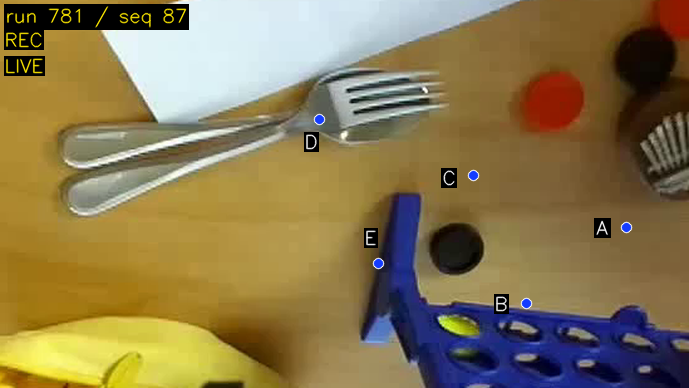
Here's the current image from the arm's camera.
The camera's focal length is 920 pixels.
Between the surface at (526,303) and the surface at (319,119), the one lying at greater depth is the surface at (526,303).
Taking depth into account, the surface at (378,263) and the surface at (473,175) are 76mm apart.
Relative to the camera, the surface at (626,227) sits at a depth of 556mm.
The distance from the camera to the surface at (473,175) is 528mm.
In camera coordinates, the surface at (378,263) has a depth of 546mm.
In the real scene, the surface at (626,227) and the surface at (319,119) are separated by 203mm, point to point.
